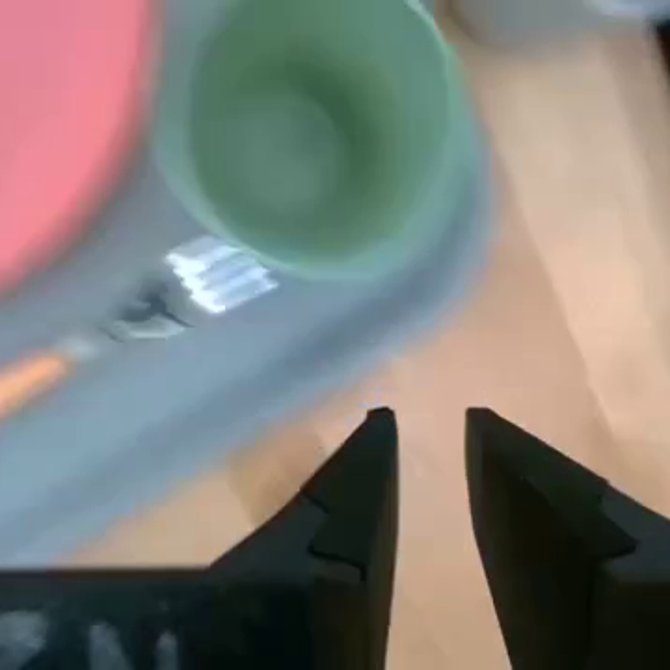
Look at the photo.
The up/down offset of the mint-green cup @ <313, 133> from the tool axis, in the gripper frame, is 0.05 m up.
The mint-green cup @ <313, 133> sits 0.18 m from the gripper's fingertips.
